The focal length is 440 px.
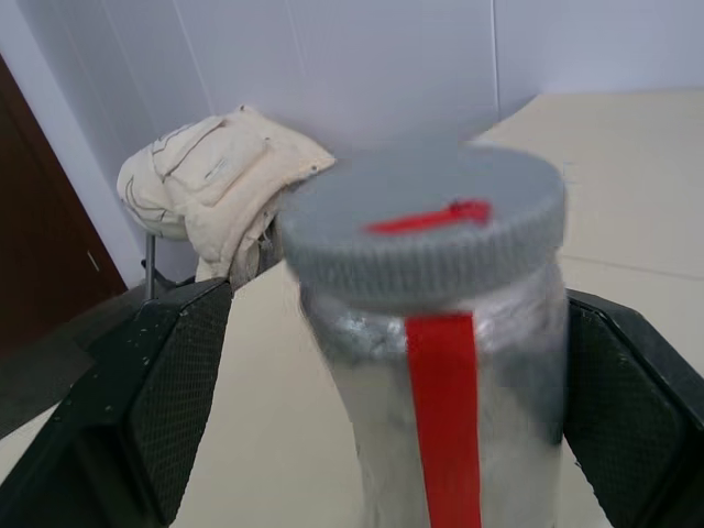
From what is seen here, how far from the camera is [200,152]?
80.8 cm

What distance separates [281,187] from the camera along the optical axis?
78.3 cm

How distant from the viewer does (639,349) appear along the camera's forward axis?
6.5 cm

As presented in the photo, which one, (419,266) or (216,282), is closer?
(419,266)

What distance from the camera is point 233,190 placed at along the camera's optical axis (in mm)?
787

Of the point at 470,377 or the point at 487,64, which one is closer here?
the point at 470,377

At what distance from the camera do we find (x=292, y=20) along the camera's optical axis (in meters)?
0.785

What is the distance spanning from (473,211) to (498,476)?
4.5 cm

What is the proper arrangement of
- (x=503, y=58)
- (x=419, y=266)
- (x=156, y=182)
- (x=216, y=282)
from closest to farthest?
1. (x=419, y=266)
2. (x=216, y=282)
3. (x=503, y=58)
4. (x=156, y=182)

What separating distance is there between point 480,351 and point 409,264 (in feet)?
0.053

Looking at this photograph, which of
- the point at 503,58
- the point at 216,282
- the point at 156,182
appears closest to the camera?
the point at 216,282

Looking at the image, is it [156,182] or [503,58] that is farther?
[156,182]

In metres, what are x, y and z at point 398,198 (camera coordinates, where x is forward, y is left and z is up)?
(0.068, -0.007, 0.011)

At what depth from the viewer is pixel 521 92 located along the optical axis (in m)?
0.608

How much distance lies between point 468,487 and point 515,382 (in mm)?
19

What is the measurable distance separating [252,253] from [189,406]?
731mm

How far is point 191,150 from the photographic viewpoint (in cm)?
81.4

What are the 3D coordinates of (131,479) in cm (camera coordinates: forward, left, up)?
(5.9, 3.0, -2.9)

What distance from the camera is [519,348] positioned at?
2.50 inches

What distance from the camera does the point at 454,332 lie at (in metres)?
0.059

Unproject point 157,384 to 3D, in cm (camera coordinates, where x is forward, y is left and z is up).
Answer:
(6.2, 2.8, -1.7)

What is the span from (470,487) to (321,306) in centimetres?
3.7
